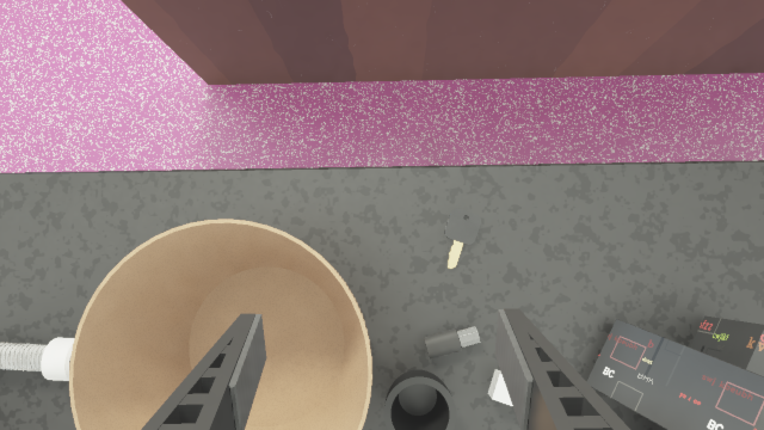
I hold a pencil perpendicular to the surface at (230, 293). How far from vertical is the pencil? About 0°.
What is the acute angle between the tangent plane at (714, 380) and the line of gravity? About 33°.
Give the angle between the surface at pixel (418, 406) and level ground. About 0°.
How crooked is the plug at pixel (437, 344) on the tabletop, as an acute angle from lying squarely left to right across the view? About 16°.
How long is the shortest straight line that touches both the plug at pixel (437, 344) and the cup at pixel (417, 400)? About 0.4 in.
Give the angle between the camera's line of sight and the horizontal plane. About 84°.
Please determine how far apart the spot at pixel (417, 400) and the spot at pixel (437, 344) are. About 1.8 in.
